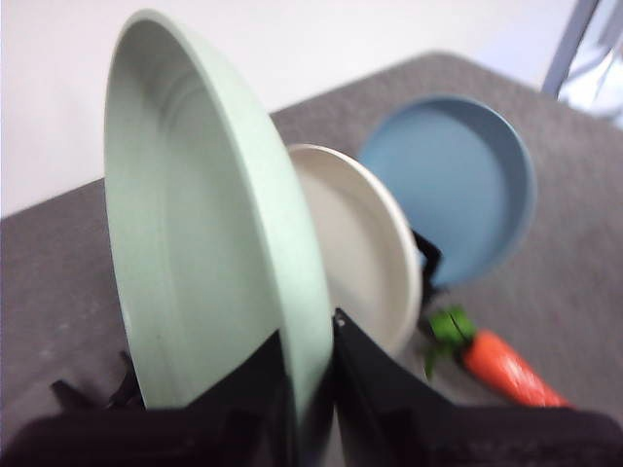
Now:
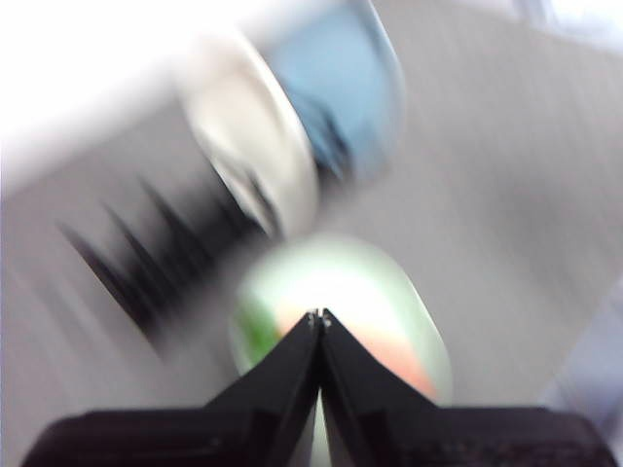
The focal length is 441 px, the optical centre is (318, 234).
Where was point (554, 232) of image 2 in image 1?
out of view
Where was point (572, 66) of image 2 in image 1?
out of view
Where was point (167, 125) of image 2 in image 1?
hidden
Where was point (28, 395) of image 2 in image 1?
out of view
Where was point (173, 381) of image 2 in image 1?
out of view
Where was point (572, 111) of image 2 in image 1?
out of view
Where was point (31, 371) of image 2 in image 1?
out of view
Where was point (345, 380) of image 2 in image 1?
on the gripper
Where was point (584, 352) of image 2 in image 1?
out of view
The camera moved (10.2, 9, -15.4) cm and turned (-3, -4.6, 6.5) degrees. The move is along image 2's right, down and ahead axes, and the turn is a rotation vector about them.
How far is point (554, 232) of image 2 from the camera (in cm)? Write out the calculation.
Same point in image 1: out of view, so can't triangulate
Depth ≈ 56.6 cm
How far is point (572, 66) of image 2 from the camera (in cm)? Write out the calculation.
Same point in image 1: out of view, so can't triangulate
Depth ≈ 79.6 cm
